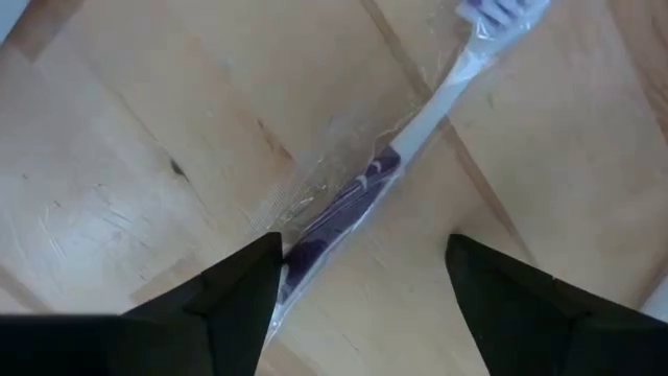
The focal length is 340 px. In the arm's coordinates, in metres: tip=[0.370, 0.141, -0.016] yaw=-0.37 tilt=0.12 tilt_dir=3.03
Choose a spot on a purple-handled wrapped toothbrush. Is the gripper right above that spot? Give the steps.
Purple-handled wrapped toothbrush: at (359, 198)
Going straight down, the gripper lands at: (368, 246)
Offset right in the picture ≈ -0.004 m
Offset up in the picture ≈ 0.020 m
Picture right, in the arm's axes = (cos(yaw), sin(yaw)) = (cos(-0.37), sin(-0.37)) = (0.932, -0.362)
Picture up, in the arm's axes = (-sin(yaw), cos(yaw)) = (0.362, 0.932)
Move = offset right · picture right + offset up · picture up = -0.004 · (0.932, -0.362) + 0.020 · (0.362, 0.932) = (0.004, 0.020) m
Goal = tip + move = (0.370, 0.141) + (0.004, 0.020) = (0.374, 0.161) m
Distance to move = √(0.004² + 0.020²) = 0.02040 m
Lined up (within 0.02 m)? 0.02040 ≥ 0.02, so no
